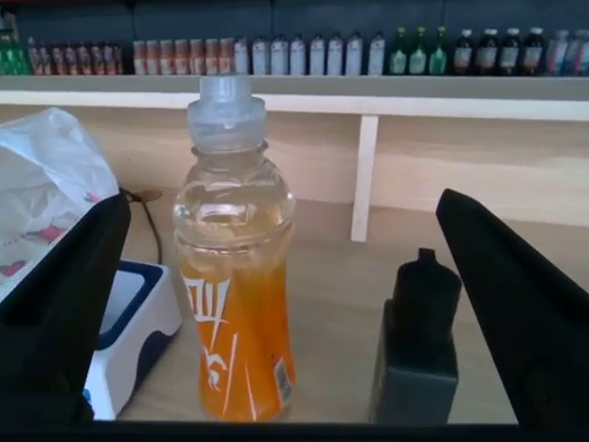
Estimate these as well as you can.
What's the range from the camera to the point at (144, 192)? 0.65 m
How far does the point at (542, 32) lie from the point of view of this shot? 1.84 m
Work out how far the point at (239, 55) is from the point at (91, 158). 1.71 m
